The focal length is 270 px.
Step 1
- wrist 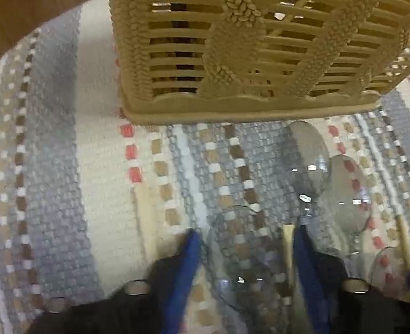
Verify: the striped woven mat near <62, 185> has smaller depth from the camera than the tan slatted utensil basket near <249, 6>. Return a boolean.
False
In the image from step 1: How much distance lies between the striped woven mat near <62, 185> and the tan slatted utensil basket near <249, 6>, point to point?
12.3cm
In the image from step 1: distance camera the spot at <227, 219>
13.8cm
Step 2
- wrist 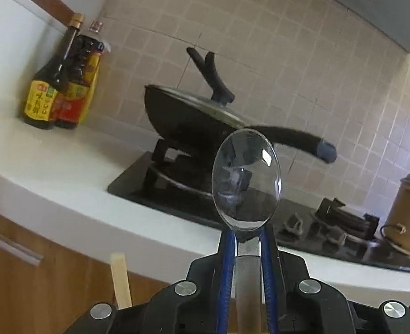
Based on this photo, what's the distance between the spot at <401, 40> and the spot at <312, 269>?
103.8cm
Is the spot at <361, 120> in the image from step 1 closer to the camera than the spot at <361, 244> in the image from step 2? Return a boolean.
True
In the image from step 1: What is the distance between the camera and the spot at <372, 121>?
17.4cm
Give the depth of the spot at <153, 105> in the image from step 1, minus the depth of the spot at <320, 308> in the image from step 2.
7.7cm
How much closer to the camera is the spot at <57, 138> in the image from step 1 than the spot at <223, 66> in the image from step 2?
70.2cm
